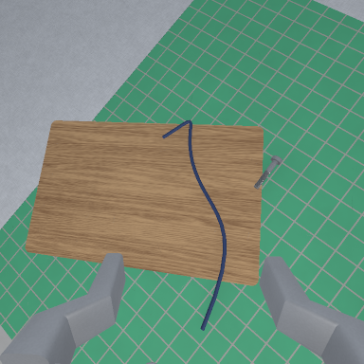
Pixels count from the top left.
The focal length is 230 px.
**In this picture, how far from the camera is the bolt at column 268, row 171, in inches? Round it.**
14 in.

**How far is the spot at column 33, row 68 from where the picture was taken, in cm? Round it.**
124 cm.

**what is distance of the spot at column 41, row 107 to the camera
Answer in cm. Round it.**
118 cm.

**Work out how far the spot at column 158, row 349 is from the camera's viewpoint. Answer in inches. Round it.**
13 in.

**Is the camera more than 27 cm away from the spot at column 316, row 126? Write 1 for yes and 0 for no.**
1

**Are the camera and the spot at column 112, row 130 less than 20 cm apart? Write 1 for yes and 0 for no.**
0

